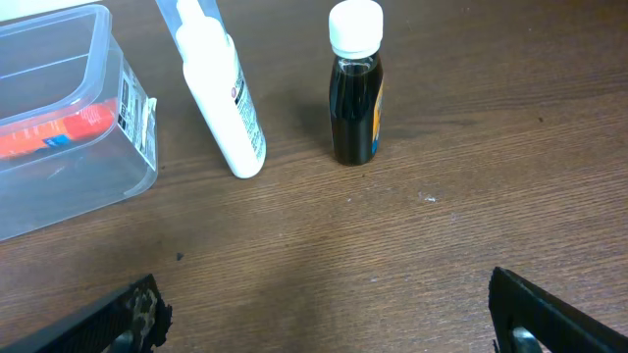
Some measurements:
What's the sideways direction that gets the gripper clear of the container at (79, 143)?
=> right
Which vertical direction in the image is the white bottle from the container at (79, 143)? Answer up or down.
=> up
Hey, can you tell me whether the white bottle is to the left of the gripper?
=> yes
